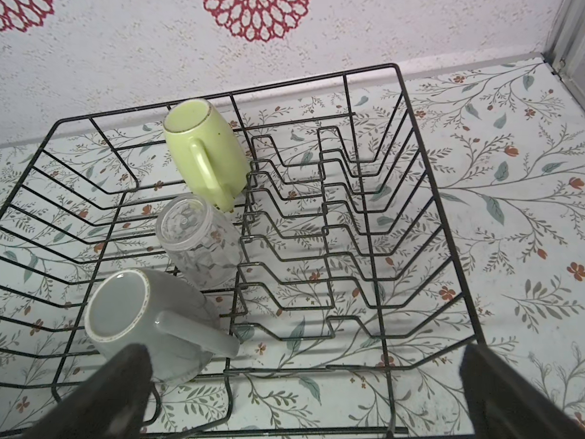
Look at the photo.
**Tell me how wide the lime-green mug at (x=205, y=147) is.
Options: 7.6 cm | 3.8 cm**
7.6 cm

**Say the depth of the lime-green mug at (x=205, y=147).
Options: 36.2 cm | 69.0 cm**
36.2 cm

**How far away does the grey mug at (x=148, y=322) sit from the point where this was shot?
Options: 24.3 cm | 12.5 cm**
24.3 cm

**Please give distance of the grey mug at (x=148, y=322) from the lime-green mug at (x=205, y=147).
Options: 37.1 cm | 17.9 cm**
17.9 cm

